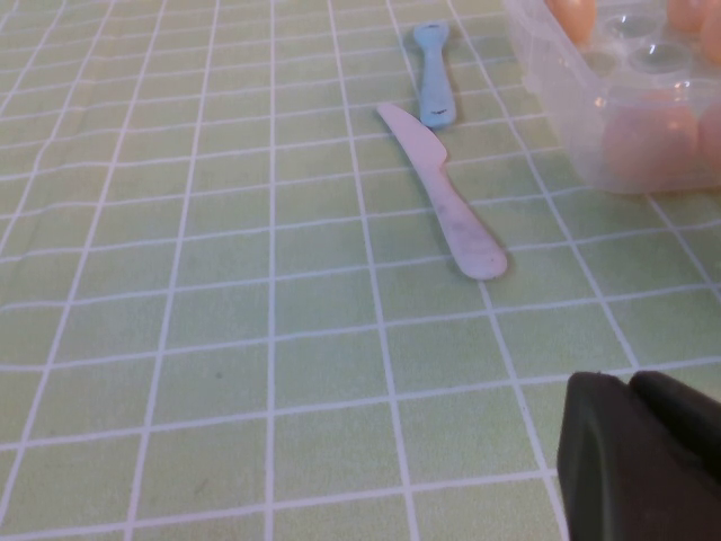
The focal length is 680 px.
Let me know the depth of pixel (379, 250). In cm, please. Approx. 34.5 centimetres
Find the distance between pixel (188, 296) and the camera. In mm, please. Approx. 335 millimetres
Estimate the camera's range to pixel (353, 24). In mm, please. Approx. 559 millimetres
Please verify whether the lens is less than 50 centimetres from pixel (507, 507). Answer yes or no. Yes
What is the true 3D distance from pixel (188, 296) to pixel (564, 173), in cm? Approx. 21.0 centimetres
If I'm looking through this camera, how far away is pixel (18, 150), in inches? Approx. 18.3 inches
